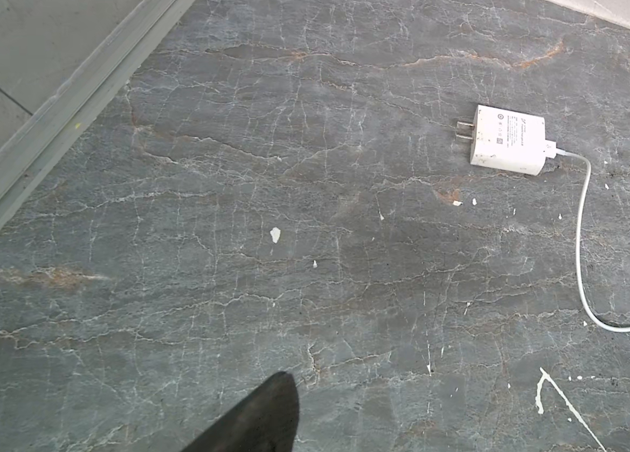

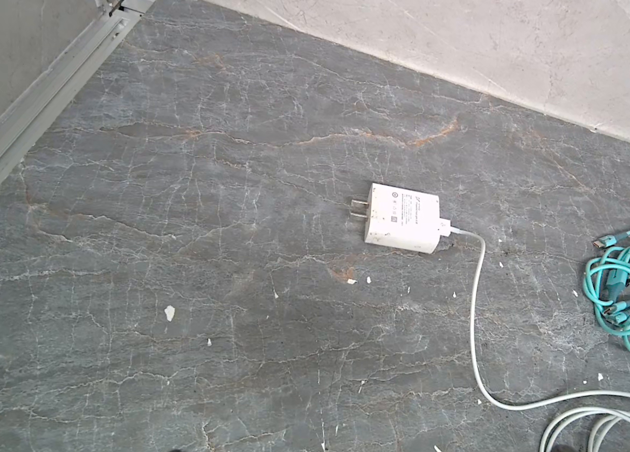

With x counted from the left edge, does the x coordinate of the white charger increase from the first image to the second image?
no
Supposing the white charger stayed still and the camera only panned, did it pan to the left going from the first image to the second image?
no
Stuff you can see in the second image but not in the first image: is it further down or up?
up
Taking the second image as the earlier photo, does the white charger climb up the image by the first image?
yes
